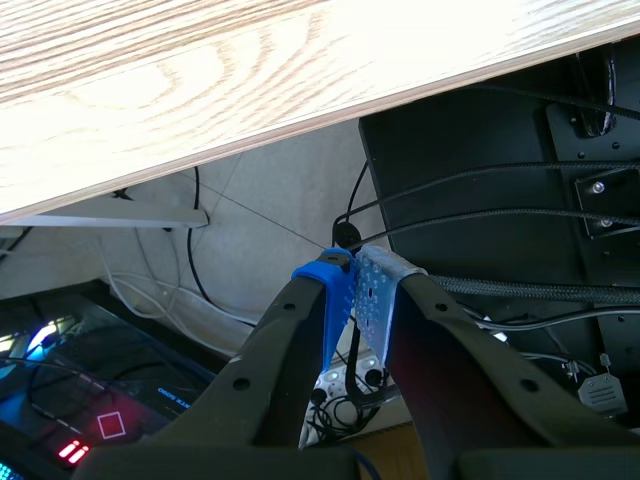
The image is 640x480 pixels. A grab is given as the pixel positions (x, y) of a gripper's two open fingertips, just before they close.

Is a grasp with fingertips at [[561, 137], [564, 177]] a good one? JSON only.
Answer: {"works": false, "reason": "off_balance"}

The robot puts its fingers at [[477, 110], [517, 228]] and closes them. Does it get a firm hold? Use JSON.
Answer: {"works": false, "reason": "slips"}

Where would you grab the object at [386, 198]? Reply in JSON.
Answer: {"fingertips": [[452, 148], [464, 201]]}

